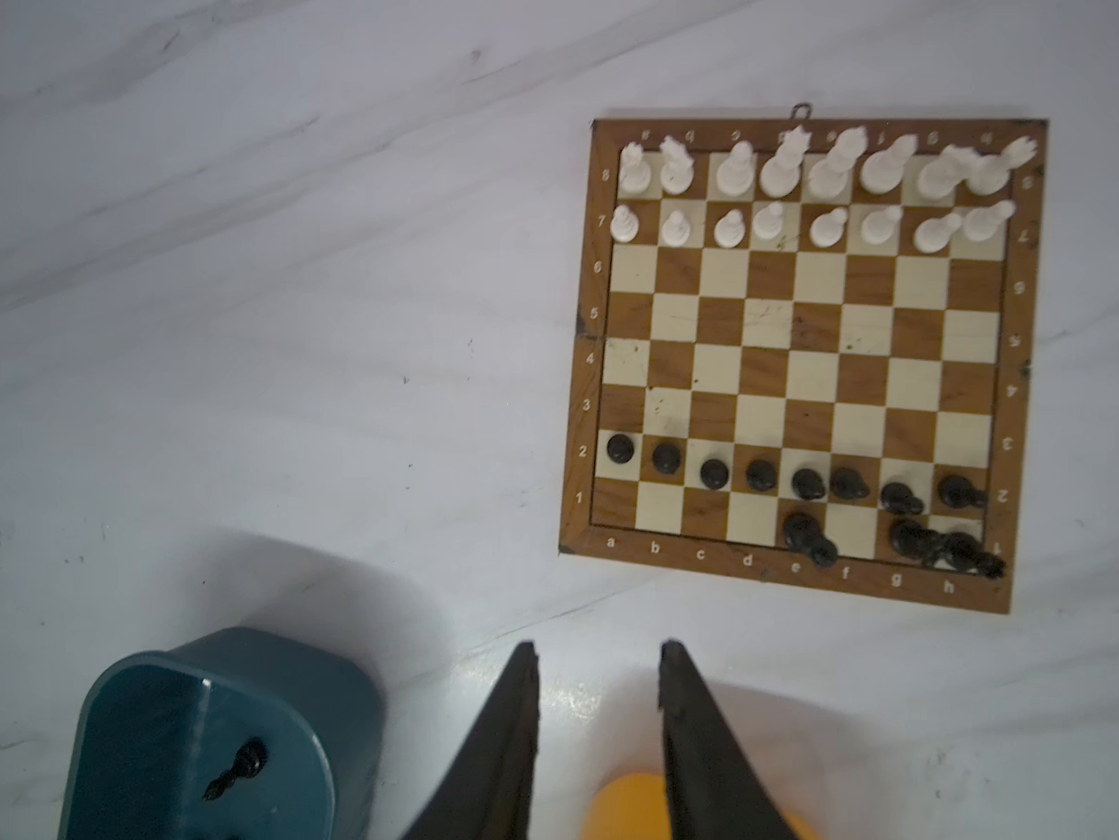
| the chessboard measured width | 9.4 inches |
